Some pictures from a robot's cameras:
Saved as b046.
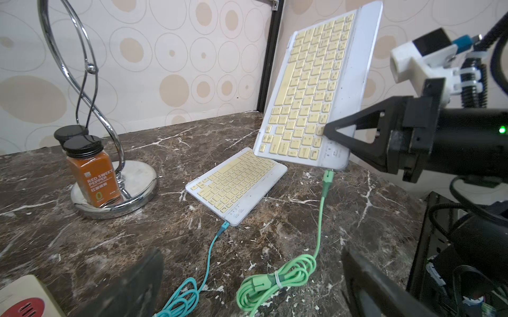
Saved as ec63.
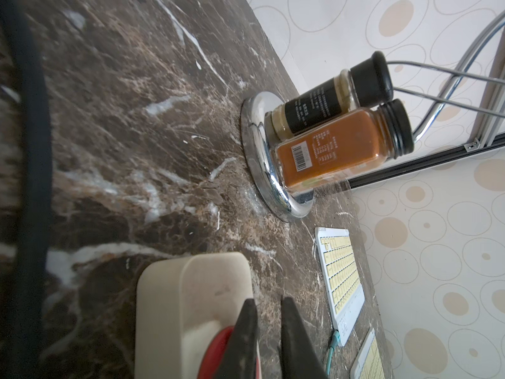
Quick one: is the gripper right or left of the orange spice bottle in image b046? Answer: Right.
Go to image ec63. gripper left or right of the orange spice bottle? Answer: Left.
